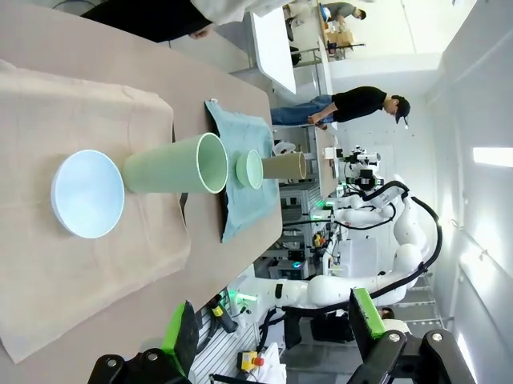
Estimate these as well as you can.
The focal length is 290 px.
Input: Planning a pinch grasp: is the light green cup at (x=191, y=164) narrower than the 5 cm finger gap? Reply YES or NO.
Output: NO
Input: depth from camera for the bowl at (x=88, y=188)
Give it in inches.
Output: 14.5 in
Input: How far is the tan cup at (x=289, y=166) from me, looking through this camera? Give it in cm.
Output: 95.8 cm
